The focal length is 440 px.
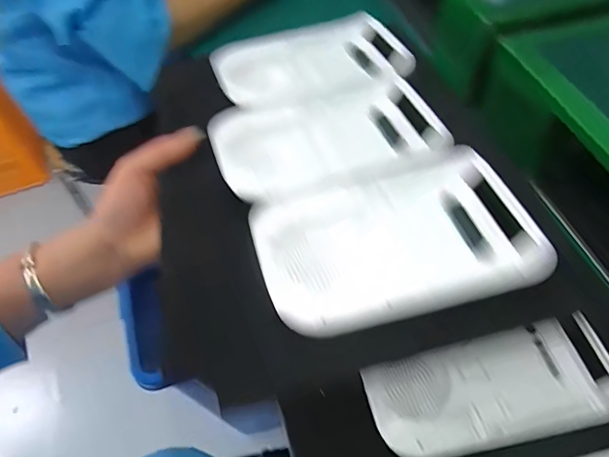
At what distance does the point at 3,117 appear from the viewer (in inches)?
48.52

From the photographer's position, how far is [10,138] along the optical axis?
4.243 feet

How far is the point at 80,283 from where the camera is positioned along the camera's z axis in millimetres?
347

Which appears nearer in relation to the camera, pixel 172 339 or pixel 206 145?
pixel 206 145

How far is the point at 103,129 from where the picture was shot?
0.751m

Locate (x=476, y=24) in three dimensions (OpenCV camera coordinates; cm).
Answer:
(17.7, -20.9, 45.6)

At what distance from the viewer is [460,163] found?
11.71 inches

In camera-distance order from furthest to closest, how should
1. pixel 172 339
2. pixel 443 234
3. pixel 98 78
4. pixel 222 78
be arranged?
pixel 98 78 → pixel 172 339 → pixel 222 78 → pixel 443 234

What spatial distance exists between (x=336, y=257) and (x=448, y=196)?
0.288ft

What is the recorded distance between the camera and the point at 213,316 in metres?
0.426

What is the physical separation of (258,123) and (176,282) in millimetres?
160

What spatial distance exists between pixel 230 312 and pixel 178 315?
4.9 centimetres

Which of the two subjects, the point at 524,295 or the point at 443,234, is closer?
the point at 524,295

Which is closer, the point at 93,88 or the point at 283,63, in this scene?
the point at 283,63

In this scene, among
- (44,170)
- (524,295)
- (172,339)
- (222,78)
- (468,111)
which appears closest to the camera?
(524,295)

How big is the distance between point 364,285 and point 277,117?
0.549 ft

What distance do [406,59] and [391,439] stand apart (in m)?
0.288

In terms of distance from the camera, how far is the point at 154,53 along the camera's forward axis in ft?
1.977

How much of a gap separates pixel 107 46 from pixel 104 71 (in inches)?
2.88

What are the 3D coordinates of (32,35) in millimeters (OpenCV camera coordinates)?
(-386, -274, 633)

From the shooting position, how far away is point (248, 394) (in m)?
0.445

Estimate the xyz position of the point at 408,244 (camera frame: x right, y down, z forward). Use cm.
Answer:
(6.3, 1.0, 26.9)

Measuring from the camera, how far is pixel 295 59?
1.309ft
